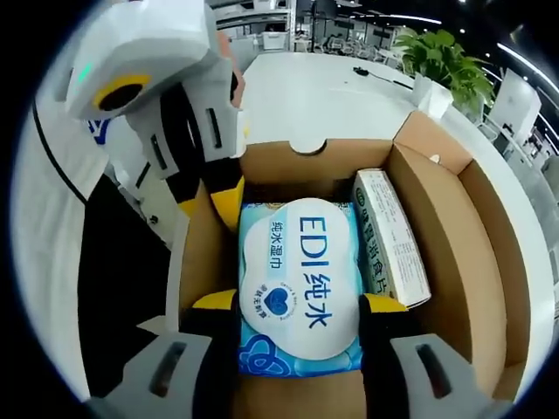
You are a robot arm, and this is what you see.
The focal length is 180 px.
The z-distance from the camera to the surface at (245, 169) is 14.4 centimeters.
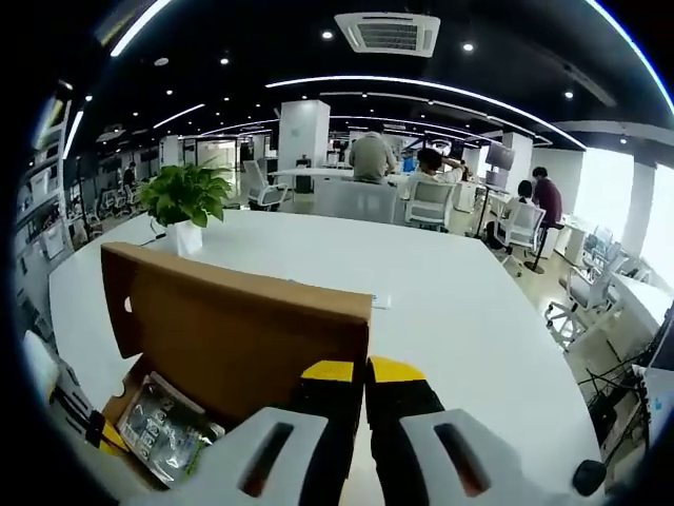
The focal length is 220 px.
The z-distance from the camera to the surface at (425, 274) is 64.0 centimeters.
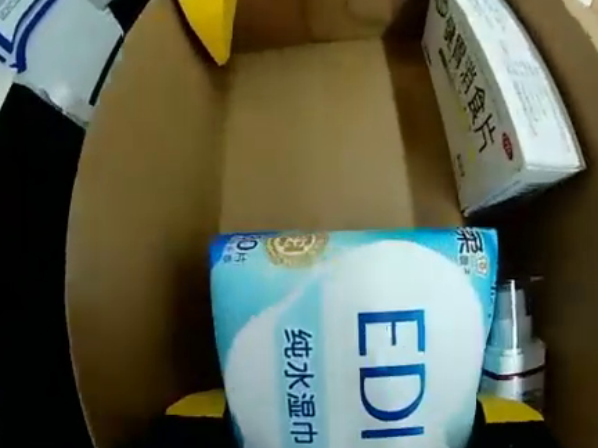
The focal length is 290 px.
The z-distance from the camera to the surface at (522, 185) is 8.0 centimeters.
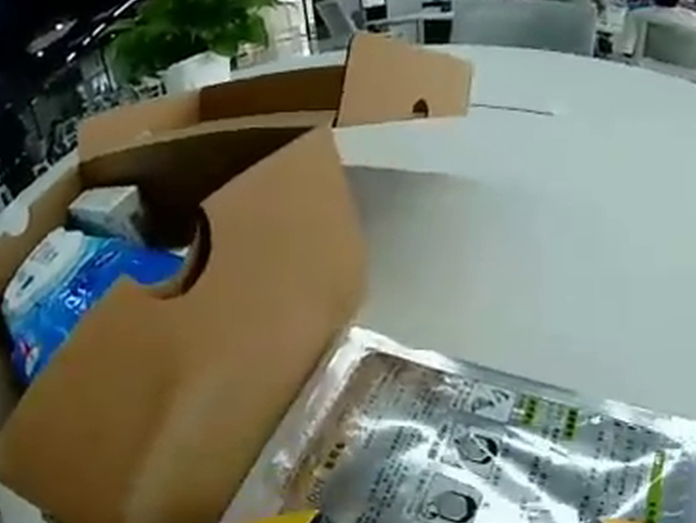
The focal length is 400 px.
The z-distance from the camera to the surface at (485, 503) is 10.9 centimeters.
